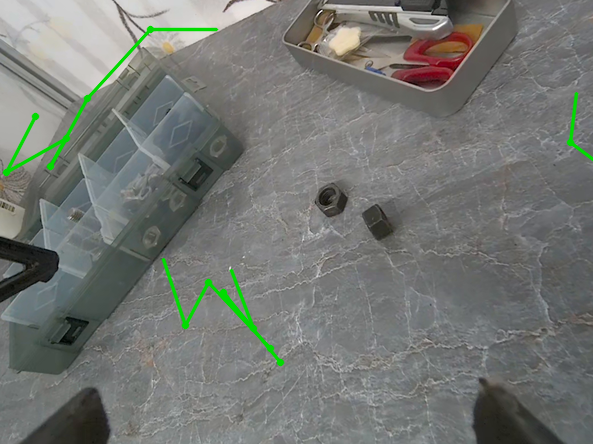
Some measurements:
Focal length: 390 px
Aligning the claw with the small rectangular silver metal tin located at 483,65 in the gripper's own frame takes 13.7 cm to the right and 3.9 cm up.
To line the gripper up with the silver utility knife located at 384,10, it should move 8.7 cm to the right and 6.7 cm up.
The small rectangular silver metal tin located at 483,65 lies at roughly 26.7 cm from the camera.
